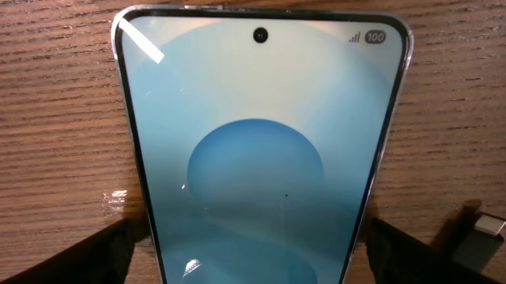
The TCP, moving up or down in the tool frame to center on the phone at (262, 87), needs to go 56 millimetres up.
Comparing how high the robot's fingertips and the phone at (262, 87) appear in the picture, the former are lower.
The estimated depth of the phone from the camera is 67 millimetres.
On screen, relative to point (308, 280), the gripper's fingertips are higher.
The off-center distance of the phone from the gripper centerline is 3 millimetres to the right.
